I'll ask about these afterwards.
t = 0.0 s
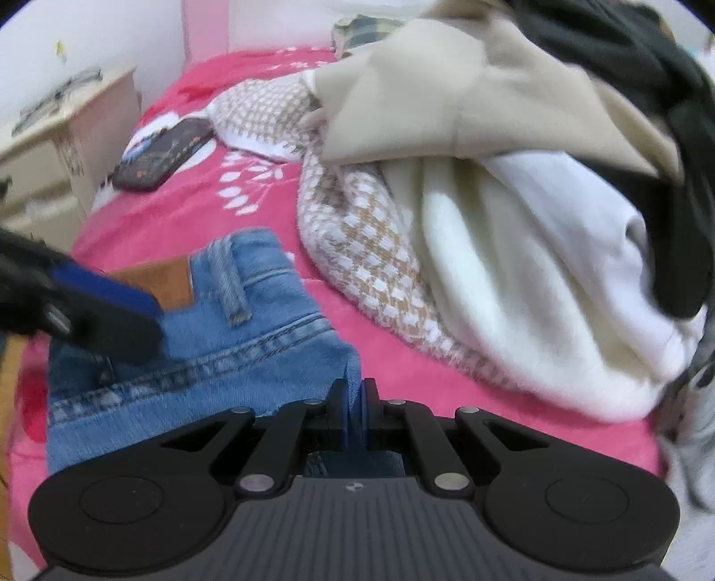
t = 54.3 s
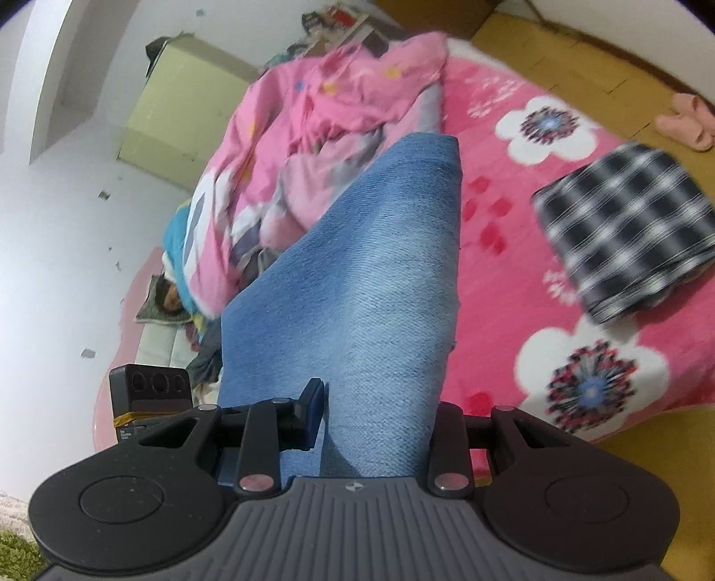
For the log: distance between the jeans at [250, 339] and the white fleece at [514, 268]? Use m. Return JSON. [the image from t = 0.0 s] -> {"value_m": 0.151}
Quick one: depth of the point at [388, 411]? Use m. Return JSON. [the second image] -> {"value_m": 0.083}
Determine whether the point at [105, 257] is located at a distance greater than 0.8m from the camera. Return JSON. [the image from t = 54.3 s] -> {"value": true}
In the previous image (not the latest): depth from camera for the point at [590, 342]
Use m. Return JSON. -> {"value_m": 0.171}
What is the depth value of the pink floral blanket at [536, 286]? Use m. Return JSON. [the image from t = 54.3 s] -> {"value_m": 0.497}
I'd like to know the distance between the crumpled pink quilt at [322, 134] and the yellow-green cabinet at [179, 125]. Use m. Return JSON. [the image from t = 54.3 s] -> {"value_m": 1.475}
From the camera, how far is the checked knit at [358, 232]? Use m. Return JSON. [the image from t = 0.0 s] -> {"value_m": 0.203}
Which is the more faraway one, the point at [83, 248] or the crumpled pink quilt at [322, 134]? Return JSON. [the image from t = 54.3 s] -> {"value": "point at [83, 248]"}
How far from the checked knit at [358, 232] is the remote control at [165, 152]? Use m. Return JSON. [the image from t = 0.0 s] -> {"value_m": 0.261}
